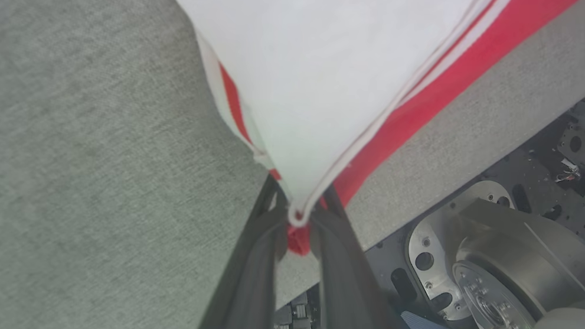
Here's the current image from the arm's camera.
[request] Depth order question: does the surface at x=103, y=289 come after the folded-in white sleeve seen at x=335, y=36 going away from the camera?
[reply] yes
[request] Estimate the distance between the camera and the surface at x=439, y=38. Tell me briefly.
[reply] Somewhere near 10.7 cm.
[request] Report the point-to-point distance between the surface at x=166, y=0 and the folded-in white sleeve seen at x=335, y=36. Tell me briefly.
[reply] Around 6.5 cm.
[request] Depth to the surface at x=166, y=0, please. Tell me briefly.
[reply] About 10.8 cm from the camera.
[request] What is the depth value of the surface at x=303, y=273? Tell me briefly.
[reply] About 16.4 cm.
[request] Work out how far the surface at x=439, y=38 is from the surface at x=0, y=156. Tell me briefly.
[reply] Estimated: 17.4 cm.
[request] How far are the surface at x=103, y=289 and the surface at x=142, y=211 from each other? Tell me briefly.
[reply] ~4.0 cm
